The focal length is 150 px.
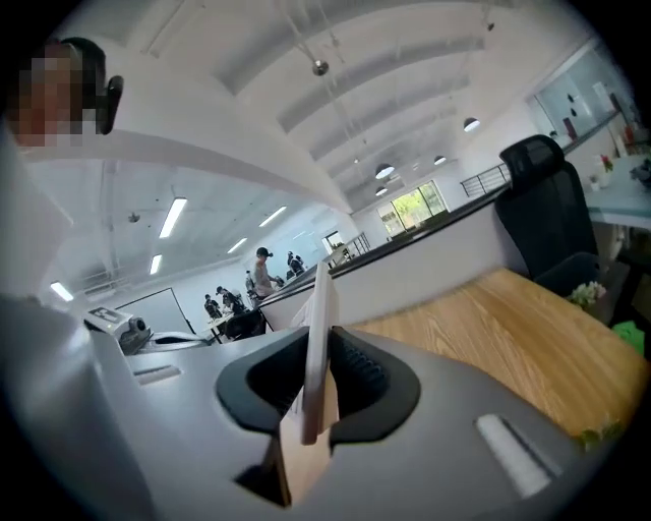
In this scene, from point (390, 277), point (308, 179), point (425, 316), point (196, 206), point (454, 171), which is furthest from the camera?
point (454, 171)

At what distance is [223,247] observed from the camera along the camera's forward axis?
5.99m

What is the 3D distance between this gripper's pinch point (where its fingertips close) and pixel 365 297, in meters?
0.60

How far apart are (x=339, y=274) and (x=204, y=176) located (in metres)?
3.69

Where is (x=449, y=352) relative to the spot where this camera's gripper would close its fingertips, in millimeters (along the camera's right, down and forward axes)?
(328, 196, 189)

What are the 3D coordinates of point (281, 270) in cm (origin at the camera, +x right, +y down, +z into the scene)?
(-168.5, 53.0, 582.5)

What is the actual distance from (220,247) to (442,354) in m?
7.47

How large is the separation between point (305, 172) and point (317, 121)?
135.4 centimetres

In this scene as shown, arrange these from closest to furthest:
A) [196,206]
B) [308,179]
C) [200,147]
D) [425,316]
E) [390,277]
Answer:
[425,316] < [390,277] < [200,147] < [308,179] < [196,206]

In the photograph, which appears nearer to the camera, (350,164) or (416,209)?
(350,164)

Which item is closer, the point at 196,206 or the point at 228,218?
the point at 196,206

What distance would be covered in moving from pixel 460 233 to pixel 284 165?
89.65 inches

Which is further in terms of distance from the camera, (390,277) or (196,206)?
(196,206)

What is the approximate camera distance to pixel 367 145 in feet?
13.89

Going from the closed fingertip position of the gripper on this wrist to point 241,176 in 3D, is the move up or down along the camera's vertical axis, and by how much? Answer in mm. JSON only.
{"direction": "up", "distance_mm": 874}

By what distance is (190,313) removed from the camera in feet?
14.03

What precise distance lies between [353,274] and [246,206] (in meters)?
5.18

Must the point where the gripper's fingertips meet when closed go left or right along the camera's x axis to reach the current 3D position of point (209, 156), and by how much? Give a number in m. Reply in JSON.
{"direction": "left", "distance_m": 0.893}

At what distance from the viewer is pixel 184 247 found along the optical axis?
4.44 meters

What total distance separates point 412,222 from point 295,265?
4.81 meters

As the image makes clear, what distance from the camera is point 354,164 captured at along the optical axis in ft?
16.46

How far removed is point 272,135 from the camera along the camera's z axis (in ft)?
6.92

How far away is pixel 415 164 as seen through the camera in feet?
16.72

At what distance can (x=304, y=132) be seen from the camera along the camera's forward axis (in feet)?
9.69

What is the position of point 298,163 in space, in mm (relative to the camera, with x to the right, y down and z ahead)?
(-506, -1799, 2689)

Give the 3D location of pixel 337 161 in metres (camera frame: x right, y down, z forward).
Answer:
(0.399, -3.057, 4.481)

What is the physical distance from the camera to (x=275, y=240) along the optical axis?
584.0 centimetres
